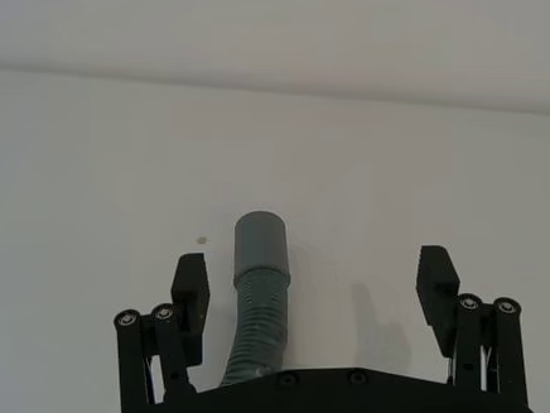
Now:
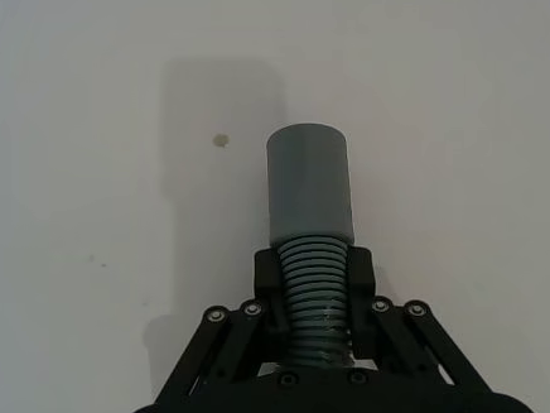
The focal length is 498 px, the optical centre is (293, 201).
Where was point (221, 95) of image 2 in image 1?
[196, 214]
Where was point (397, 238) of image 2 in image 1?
[314, 278]
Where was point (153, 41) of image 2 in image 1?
[153, 191]
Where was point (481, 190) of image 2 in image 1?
[365, 244]
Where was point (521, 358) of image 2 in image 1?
[406, 337]
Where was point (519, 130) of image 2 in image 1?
[385, 208]
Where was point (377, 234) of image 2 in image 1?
[301, 278]
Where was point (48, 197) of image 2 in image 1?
[90, 284]
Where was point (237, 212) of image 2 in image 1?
[210, 277]
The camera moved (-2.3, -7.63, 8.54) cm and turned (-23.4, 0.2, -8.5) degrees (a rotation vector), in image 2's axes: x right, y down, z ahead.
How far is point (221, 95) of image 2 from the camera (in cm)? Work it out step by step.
Match in image 1: (196, 214)
Lens distortion: small
Corrected for the turn = (196, 214) rotated by (23.4, -0.2, 8.5) degrees = (201, -15)
Shift in y = -15 − 95 = -110 px
Pixels from centre = -15 − 201 = -216 px
Depth = (focal length × move down − pixels from centre × move ahead) ÷ shift = (498 × (-7.63) − (-216) × 8.54) ÷ (-110) = (-3799.74 − (-1844.64)) ÷ (-110) = -1955.1 ÷ (-110) = 17.8 cm
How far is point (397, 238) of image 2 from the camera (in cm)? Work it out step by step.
Match in image 1: (314, 278)
Lens distortion: small
Corrected for the turn = (314, 278) rotated by (23.4, -0.2, 8.5) degrees = (316, 74)
Shift in y = 74 − 238 = -164 px
Pixels from centre = 74 − 201 = -127 px
Depth = (focal length × move down − pixels from centre × move ahead) ÷ shift = (498 × (-7.63) − (-127) × 8.54) ÷ (-164) = (-3799.74 − (-1084.58)) ÷ (-164) = -2715.16 ÷ (-164) = 16.6 cm
